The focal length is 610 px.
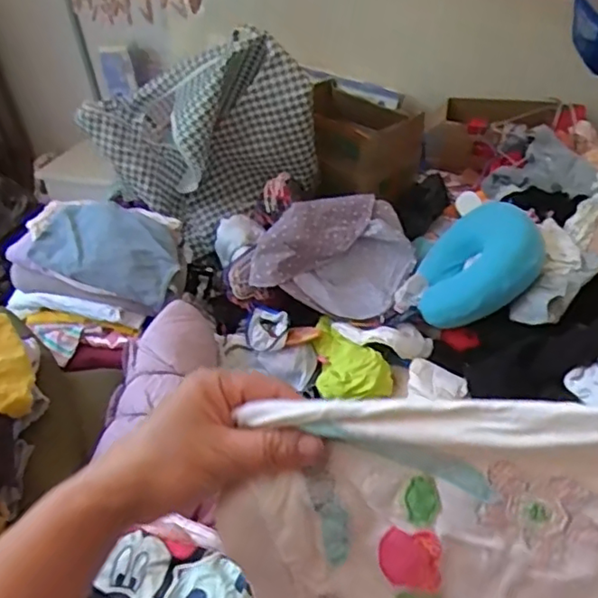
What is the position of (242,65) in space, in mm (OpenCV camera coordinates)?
(-121, -501, 1312)

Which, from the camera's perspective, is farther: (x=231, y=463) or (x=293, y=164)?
(x=293, y=164)

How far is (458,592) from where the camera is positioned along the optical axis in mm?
360

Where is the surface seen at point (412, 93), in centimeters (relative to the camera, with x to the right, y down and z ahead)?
(32.7, -59.2, 176.1)

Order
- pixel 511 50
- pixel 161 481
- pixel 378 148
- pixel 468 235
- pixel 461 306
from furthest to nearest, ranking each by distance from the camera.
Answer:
pixel 511 50 > pixel 378 148 > pixel 468 235 > pixel 461 306 > pixel 161 481

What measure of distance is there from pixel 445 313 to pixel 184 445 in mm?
962

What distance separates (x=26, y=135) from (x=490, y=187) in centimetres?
181.7

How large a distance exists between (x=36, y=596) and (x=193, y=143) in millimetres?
1131

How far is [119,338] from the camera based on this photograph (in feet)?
4.020

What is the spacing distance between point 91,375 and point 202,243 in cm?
45.3

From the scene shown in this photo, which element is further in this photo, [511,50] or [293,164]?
[511,50]

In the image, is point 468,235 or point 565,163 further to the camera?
point 565,163

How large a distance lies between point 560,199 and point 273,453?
45.66 inches

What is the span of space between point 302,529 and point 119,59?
192.9 centimetres

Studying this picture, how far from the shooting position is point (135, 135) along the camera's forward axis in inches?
53.84

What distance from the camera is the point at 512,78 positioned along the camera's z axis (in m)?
1.651

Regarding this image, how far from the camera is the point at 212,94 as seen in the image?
1.293 metres

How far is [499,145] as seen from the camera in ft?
5.167

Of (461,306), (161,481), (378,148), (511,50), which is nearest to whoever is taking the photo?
(161,481)

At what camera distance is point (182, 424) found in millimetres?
342

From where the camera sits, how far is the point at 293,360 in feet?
3.944

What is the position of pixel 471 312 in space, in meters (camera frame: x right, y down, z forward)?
(0.327, 0.025, 1.164)

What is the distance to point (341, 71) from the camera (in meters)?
1.733
